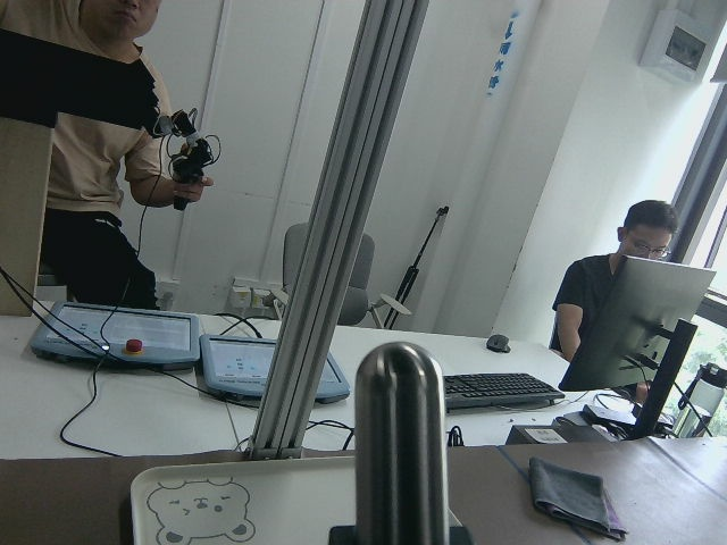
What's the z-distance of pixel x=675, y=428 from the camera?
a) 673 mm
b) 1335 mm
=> b
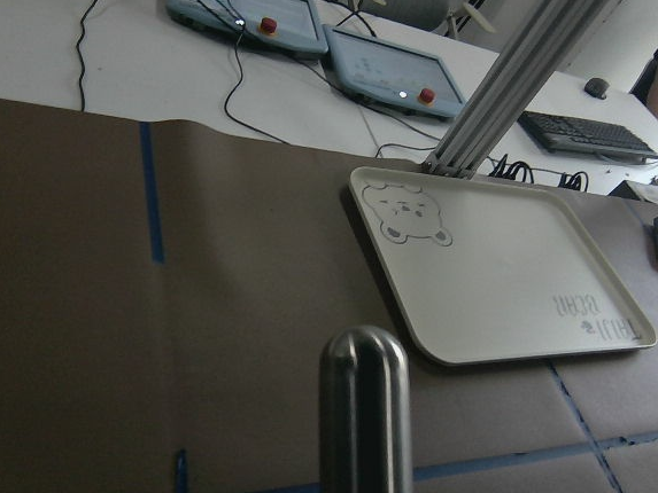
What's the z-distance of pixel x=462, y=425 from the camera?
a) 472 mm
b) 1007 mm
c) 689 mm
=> a
